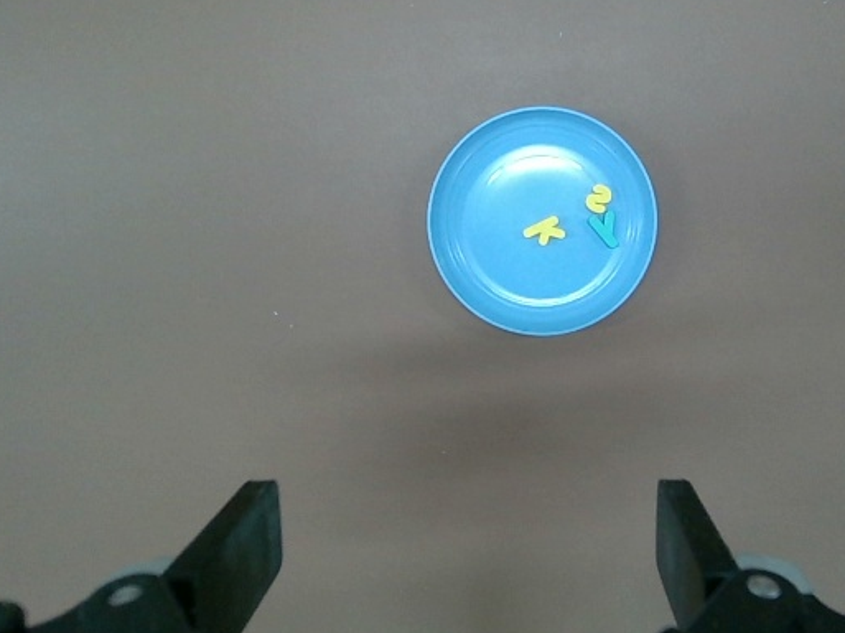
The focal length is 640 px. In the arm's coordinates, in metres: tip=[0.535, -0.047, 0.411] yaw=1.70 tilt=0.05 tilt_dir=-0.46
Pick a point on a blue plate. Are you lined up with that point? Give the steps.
Blue plate: pixel (506, 287)
Where the gripper would land: (513, 262)
Offset right in the picture ≈ -0.007 m
Offset up in the picture ≈ -0.022 m
Picture right, in the arm's axes = (cos(yaw), sin(yaw)) = (cos(1.70), sin(1.70)) = (-0.129, 0.992)
Picture up, in the arm's axes = (-sin(yaw), cos(yaw)) = (-0.992, -0.129)
Move = offset right · picture right + offset up · picture up = -0.007 · (-0.129, 0.992) + (-0.022) · (-0.992, -0.129) = (0.023, -0.004) m
Goal = tip + move = (0.535, -0.047) + (0.023, -0.004) = (0.558, -0.051) m
Distance to move = √(0.023² + (-0.004)²) = 0.023 m
Lined up (within 0.02 m)? 0.023 ≥ 0.02, so no
